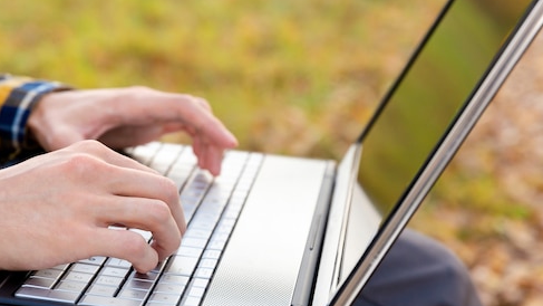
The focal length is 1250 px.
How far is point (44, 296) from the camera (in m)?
1.023
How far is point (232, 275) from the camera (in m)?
1.069
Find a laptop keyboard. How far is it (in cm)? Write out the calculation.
Location: (177, 268)
Edges: (77, 304), (260, 161)
Size in pixels = √((260 - 77)² + (304 - 161)²) = 232 px
True size ≈ 20.0 cm
Distance = focal length × true size / size in pixels = 1250 × 20.0 / 232 = 107.8 cm
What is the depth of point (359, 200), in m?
1.286
